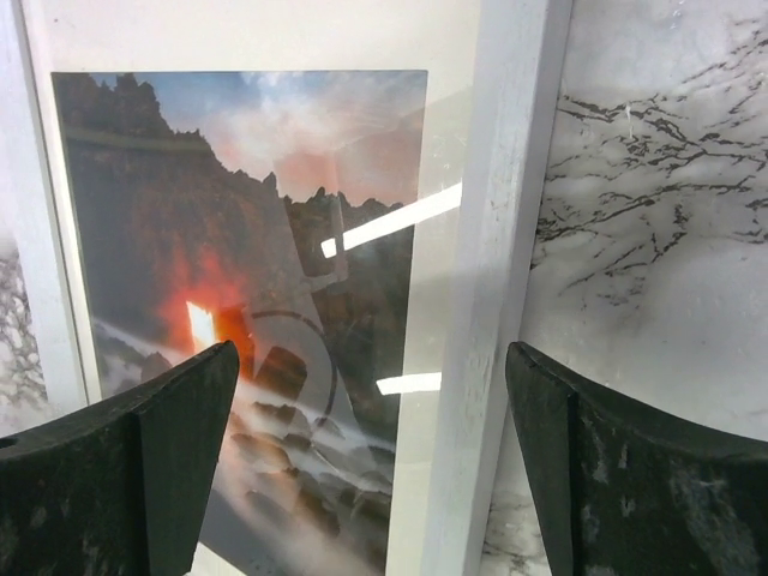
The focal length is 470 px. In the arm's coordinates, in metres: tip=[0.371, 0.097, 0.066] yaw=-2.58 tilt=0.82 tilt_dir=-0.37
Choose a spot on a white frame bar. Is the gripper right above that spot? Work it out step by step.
White frame bar: pixel (523, 33)
Spot straight below the gripper: (438, 315)
Error right in the picture ≈ 0.031 m
Error up in the picture ≈ 0.098 m
Picture right, in the arm's axes = (cos(yaw), sin(yaw)) = (cos(-2.58), sin(-2.58)) = (-0.846, -0.533)
Picture up, in the arm's axes = (-sin(yaw), cos(yaw)) = (0.533, -0.846)
Move = error right × picture right + error up × picture up = 0.031 × (-0.846, -0.533) + 0.098 × (0.533, -0.846) = (0.026, -0.099) m
New position = tip + move = (0.371, 0.097) + (0.026, -0.099) = (0.397, -0.002) m
Length of the move = √(0.026² + (-0.099)²) = 0.102 m
Lined up (within 0.02 m)? 0.102 ≥ 0.02, so no
